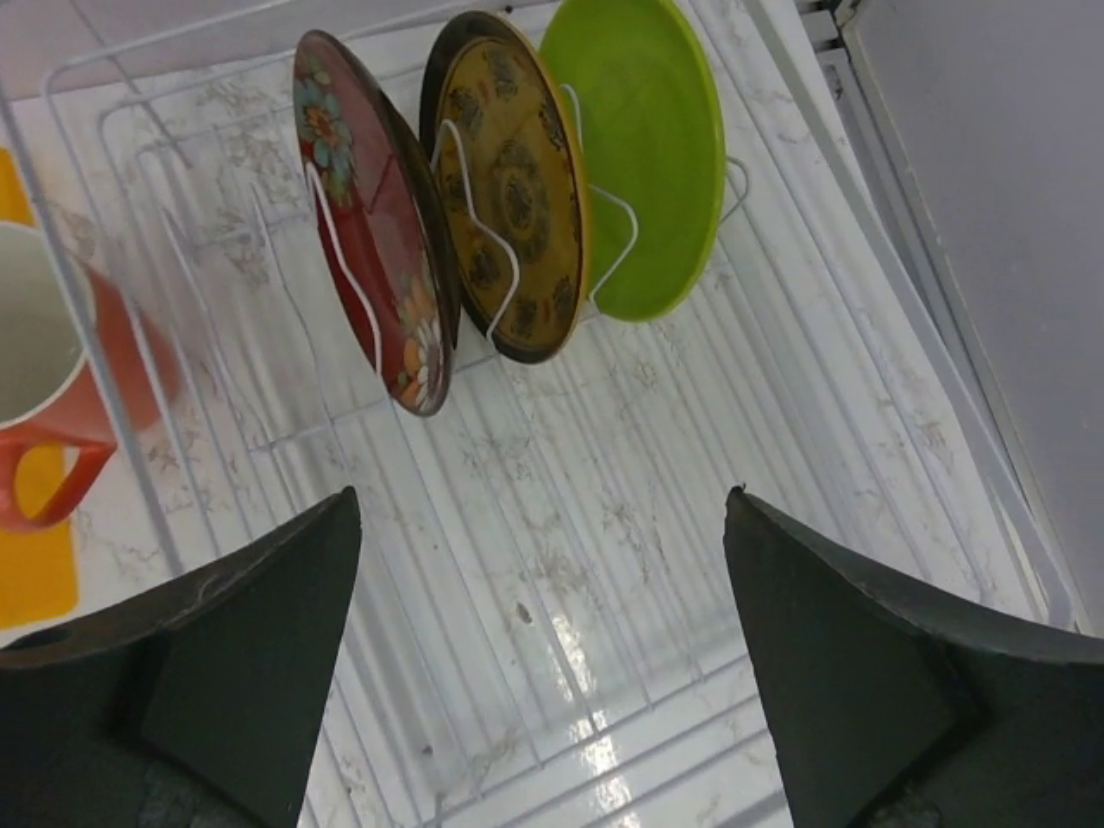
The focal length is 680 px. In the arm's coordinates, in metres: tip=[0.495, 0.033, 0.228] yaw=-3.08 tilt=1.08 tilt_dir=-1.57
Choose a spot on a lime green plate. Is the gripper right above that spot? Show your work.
Lime green plate: pixel (630, 56)
Where the gripper would land: (501, 540)
Gap right in the image ≈ 0.049 m
Gap up in the image ≈ 0.200 m
Image right, in the arm's axes = (cos(yaw), sin(yaw)) = (cos(-3.08), sin(-3.08)) = (-0.998, -0.062)
Image up, in the arm's axes = (-sin(yaw), cos(yaw)) = (0.062, -0.998)
Move = gap right × image right + gap up × image up = 0.049 × (-0.998, -0.062) + 0.200 × (0.062, -0.998) = (-0.037, -0.203) m
Target = tip + move = (0.495, 0.033) + (-0.037, -0.203) = (0.458, -0.170) m
Distance to move = √((-0.037)² + (-0.203)²) = 0.206 m
Lined up (within 0.02 m)? 0.206 ≥ 0.02, so no
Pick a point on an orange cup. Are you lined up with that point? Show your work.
Orange cup: pixel (52, 404)
Where the gripper would land: (501, 540)
Gap right in the image ≈ -0.169 m
Gap up in the image ≈ 0.047 m
Image right, in the arm's axes = (cos(yaw), sin(yaw)) = (cos(-3.08), sin(-3.08)) = (-0.998, -0.062)
Image up, in the arm's axes = (-sin(yaw), cos(yaw)) = (0.062, -0.998)
Move = gap right × image right + gap up × image up = -0.169 × (-0.998, -0.062) + 0.047 × (0.062, -0.998) = (0.172, -0.036) m
Target = tip + move = (0.495, 0.033) + (0.172, -0.036) = (0.667, -0.003) m
Distance to move = √(0.172² + (-0.036)²) = 0.176 m
Lined up (within 0.02 m)? 0.176 ≥ 0.02, so no
